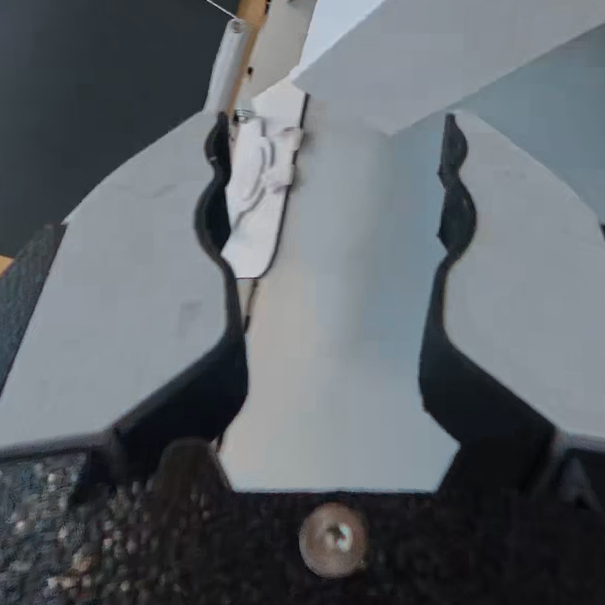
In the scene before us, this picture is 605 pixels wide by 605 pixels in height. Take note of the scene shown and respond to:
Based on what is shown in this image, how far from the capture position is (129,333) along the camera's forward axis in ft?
0.25

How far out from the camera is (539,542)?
0.06 m

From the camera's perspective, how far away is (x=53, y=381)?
0.240 feet

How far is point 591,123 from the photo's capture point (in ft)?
0.79

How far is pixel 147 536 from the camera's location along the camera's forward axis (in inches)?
2.26

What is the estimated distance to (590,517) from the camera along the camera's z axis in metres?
0.06

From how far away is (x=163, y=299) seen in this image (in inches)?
3.18

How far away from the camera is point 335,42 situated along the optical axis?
0.17m

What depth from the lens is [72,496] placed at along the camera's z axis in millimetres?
65
